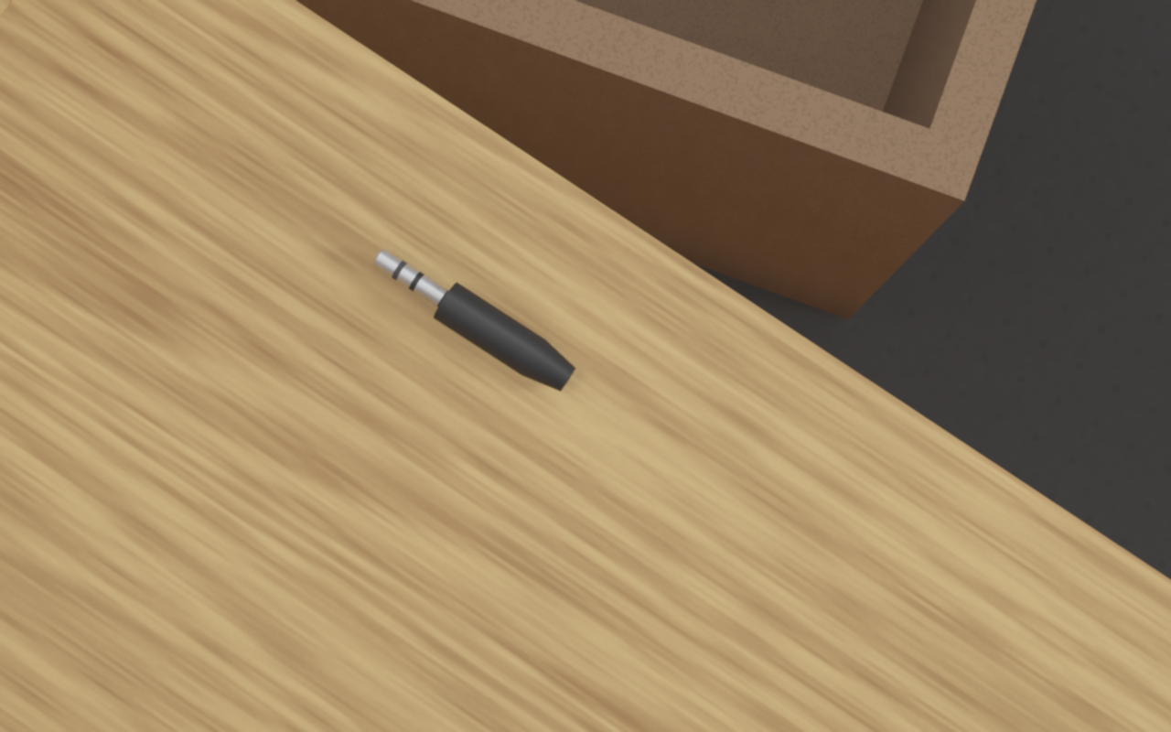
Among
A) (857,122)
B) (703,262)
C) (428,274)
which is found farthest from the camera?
(703,262)

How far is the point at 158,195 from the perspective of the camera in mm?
396

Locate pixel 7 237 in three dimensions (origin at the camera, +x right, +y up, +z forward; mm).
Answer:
(-100, 22, 396)

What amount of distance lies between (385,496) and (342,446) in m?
0.011

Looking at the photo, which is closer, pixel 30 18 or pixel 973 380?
pixel 30 18

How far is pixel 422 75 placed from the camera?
56.0 centimetres

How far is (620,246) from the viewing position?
39.5 centimetres

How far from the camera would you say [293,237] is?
0.395 m

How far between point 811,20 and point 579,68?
0.230 m

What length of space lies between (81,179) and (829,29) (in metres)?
0.352

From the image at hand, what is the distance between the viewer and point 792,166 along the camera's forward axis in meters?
0.506

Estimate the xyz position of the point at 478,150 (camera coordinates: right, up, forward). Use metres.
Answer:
(-0.019, 0.037, 0.397)

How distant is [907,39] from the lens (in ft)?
2.301

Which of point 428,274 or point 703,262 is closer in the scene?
point 428,274

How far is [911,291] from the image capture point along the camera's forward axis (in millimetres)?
697

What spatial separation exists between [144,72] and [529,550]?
0.349 ft

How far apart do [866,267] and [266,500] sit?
0.809ft

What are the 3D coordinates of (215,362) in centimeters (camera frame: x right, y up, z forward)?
(-6.3, 0.1, 39.4)

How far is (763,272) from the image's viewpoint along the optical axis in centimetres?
66.6

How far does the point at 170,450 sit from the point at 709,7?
0.351 m

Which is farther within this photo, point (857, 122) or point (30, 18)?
point (857, 122)

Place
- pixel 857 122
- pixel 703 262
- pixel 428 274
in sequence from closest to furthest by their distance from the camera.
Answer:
pixel 428 274 < pixel 857 122 < pixel 703 262

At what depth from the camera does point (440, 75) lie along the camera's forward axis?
0.551 m
